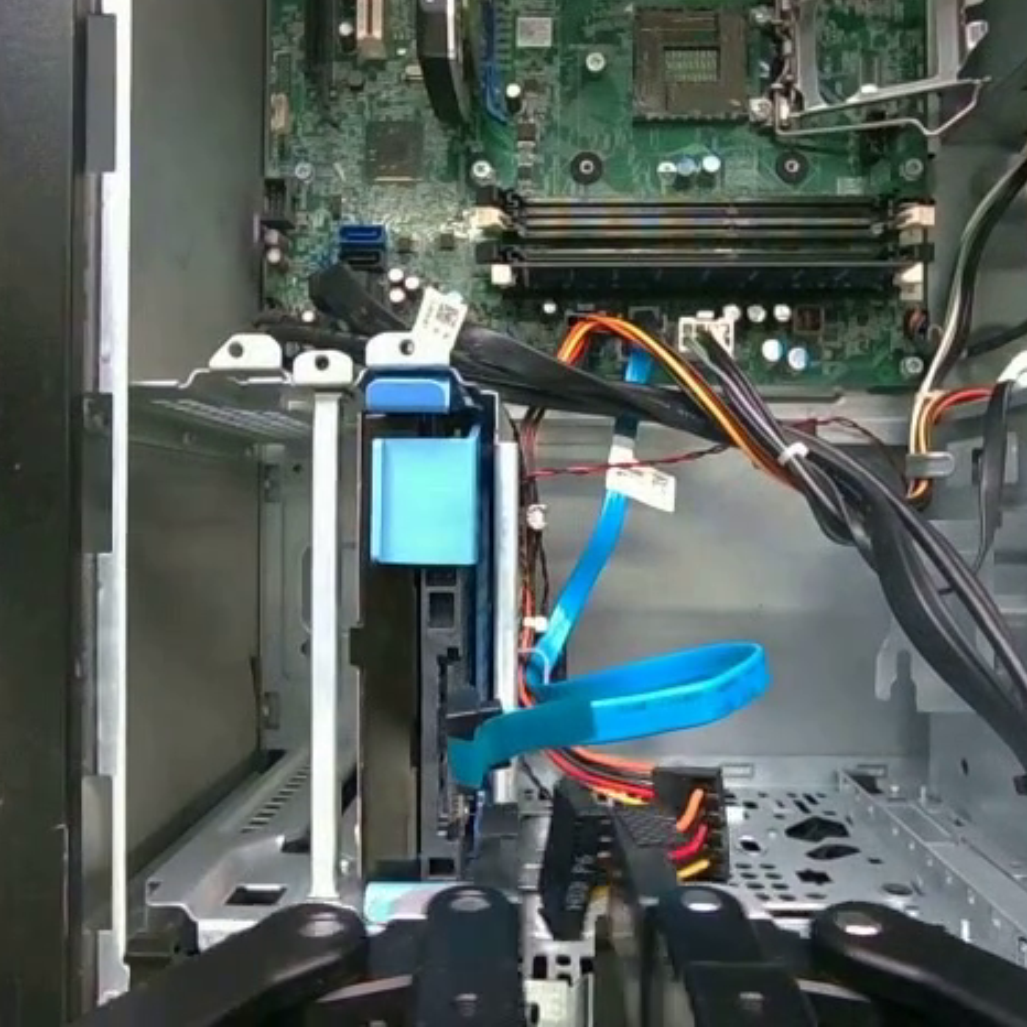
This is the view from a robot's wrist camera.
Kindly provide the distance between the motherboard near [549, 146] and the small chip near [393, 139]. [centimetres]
Estimated: 5.8 cm.

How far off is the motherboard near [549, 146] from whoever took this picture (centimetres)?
32.1 cm.

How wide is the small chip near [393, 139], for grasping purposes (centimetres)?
It measures about 2.0 cm.

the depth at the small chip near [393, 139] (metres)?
Approximately 0.323 m.

